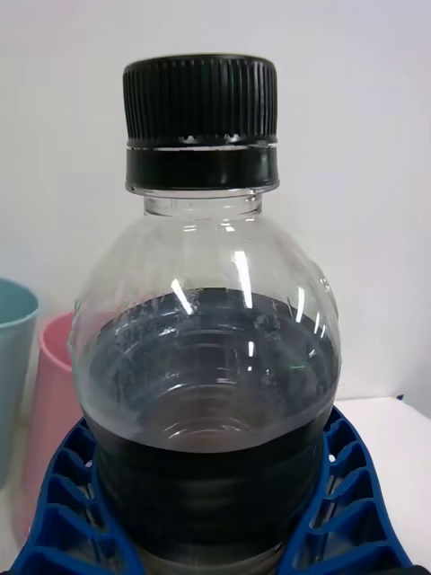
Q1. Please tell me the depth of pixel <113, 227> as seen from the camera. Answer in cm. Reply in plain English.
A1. Looks like 48.4cm.

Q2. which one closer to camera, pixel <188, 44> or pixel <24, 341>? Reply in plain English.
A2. Pixel <24, 341> is closest.

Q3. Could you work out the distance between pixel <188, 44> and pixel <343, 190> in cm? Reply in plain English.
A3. Approximately 34.7cm.

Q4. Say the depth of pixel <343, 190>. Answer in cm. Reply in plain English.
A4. 62.8cm from the camera.

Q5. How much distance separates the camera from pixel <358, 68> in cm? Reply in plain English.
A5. Its depth is about 55.2cm.

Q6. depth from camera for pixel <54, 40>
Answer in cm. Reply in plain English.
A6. Estimated at 39.6cm.

